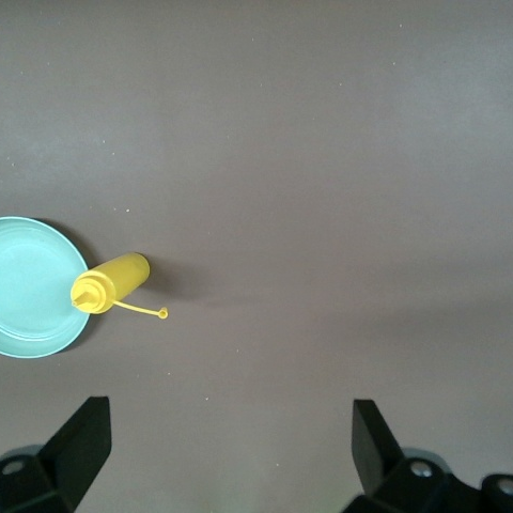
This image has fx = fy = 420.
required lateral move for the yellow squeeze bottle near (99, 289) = left
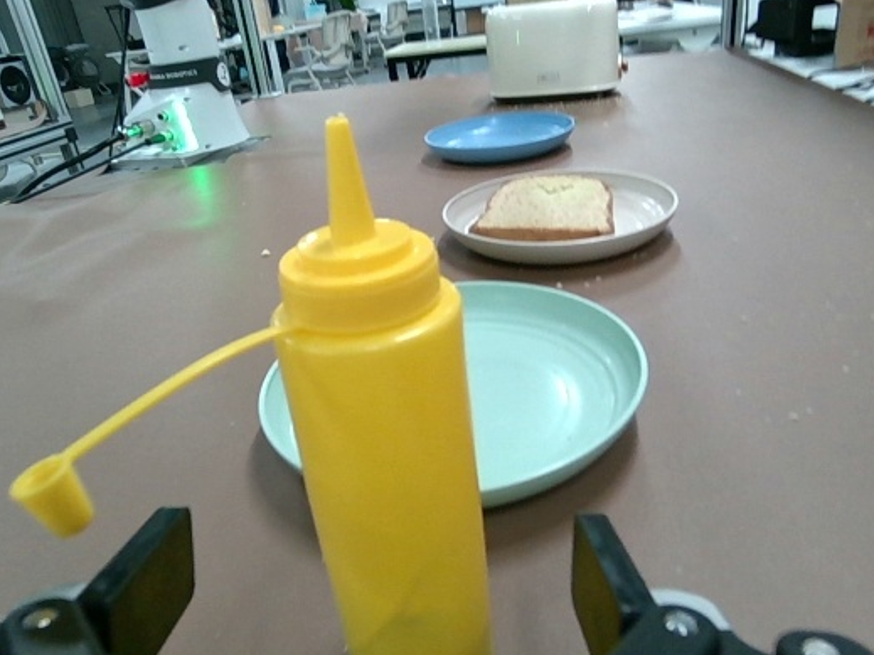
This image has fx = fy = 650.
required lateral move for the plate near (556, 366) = right
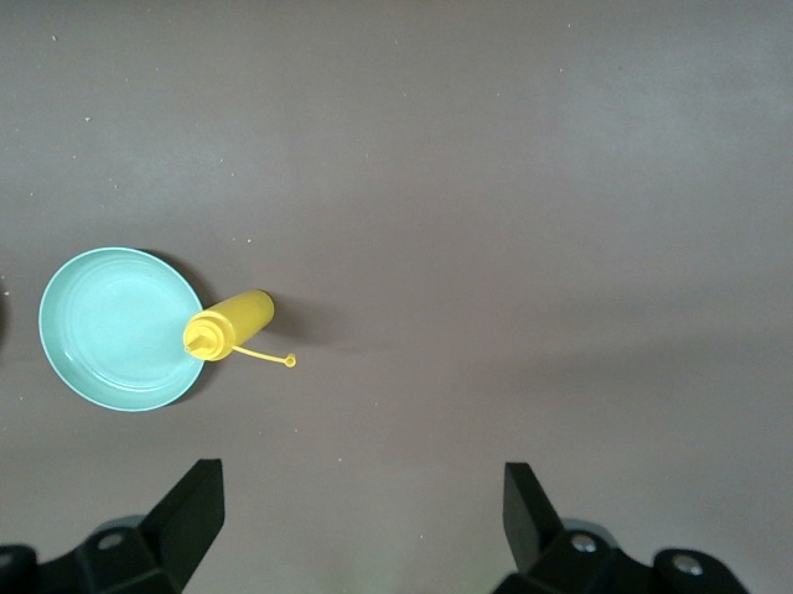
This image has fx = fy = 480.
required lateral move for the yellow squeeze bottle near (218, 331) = left
